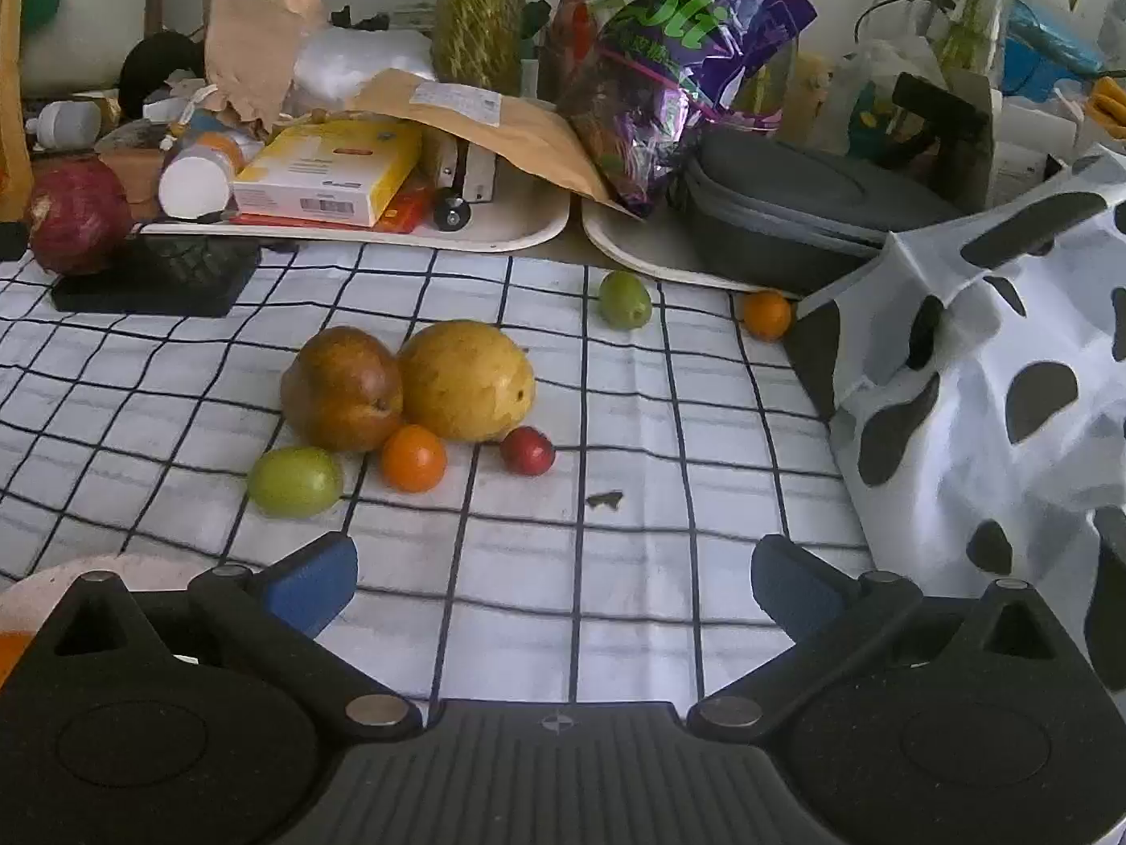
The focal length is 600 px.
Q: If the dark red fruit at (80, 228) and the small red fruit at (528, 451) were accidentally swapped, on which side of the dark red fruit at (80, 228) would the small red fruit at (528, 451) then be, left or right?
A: left
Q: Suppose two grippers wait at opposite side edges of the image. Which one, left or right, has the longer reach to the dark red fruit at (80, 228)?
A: right
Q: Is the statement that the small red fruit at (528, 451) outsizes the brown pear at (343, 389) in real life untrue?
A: yes
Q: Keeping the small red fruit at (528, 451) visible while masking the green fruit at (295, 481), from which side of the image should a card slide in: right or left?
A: left
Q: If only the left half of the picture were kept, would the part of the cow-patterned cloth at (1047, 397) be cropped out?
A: yes
